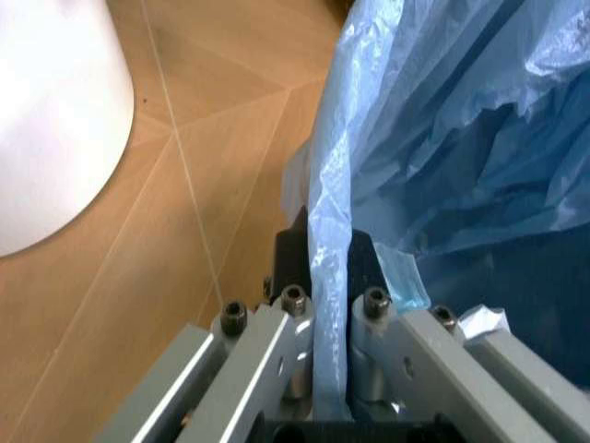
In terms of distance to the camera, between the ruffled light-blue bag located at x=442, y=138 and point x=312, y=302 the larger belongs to the ruffled light-blue bag located at x=442, y=138.
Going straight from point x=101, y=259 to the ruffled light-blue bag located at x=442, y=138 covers 40.3 cm.
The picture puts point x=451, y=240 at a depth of 23.3 cm.
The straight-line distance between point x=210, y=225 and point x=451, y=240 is 30.6 cm.
